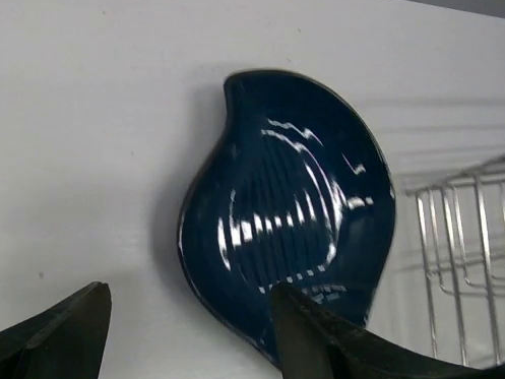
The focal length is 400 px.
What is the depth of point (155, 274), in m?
0.238
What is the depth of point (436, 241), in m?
0.331
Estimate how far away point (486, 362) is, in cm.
35.4
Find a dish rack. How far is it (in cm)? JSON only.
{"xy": [470, 210], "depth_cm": 34.9}
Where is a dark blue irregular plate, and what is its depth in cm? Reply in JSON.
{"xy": [290, 202], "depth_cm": 25.5}
